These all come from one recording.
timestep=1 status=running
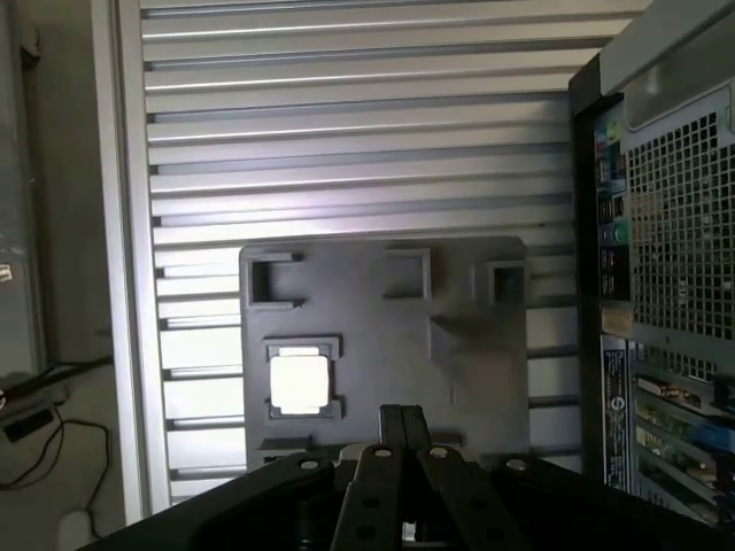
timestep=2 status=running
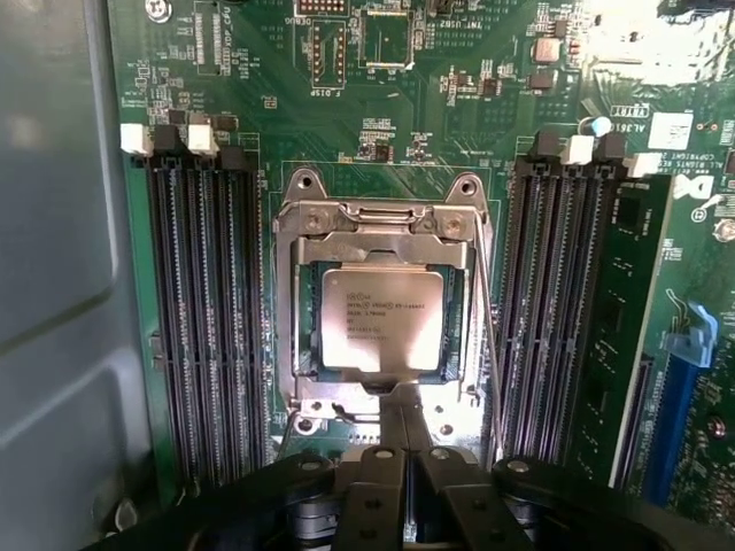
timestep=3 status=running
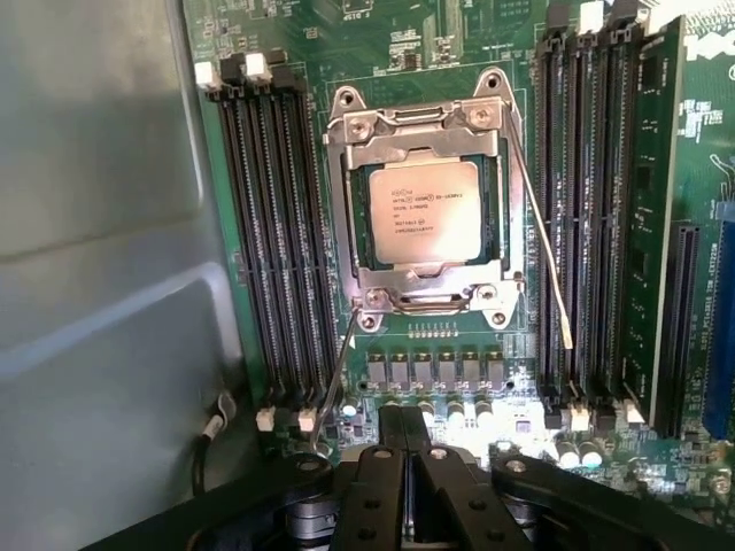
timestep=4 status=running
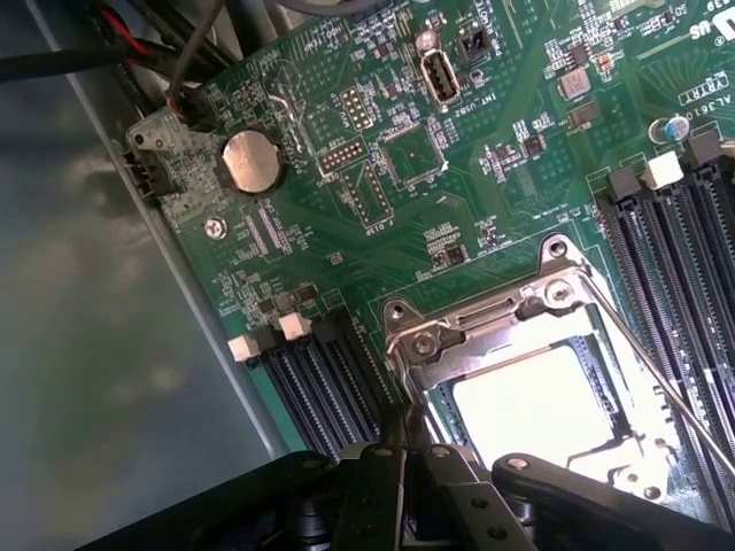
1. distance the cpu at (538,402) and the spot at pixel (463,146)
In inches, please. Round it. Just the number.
3
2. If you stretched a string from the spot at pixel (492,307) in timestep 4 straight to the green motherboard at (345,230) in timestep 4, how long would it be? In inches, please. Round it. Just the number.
2
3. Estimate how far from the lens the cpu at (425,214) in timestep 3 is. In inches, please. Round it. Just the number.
7
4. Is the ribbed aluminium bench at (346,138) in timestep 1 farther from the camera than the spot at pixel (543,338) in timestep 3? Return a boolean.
true
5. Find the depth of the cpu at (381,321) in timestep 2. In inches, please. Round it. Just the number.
6
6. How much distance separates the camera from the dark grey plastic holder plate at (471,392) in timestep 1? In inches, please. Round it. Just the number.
14
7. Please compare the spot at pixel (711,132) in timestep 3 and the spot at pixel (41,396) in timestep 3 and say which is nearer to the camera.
spot at pixel (41,396) in timestep 3
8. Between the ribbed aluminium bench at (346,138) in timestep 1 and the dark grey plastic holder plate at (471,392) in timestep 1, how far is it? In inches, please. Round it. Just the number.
9
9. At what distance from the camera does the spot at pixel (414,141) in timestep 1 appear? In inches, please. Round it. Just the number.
14
